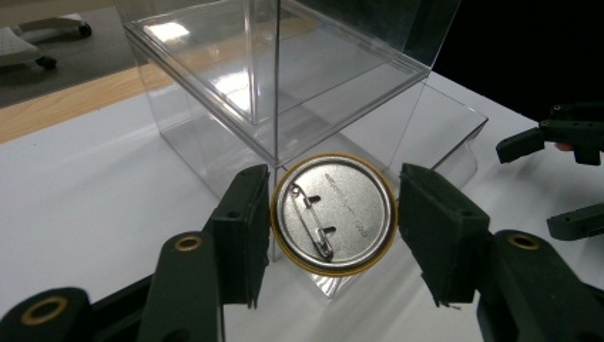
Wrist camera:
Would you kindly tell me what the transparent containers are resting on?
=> They are resting on a white tabletop.
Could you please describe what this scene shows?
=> A black gripper is holding a round metal item above a white surface, with clear plastic boxes behind it. More black mechanical parts are visible at the right edge. In the upper left, part of the floor and the wheeled base of a piece of furniture can be seen.
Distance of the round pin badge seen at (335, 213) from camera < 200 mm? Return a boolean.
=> True
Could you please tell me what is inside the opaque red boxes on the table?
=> The boxes on the table are actually clear and colorless, not opaque red, and they look empty.
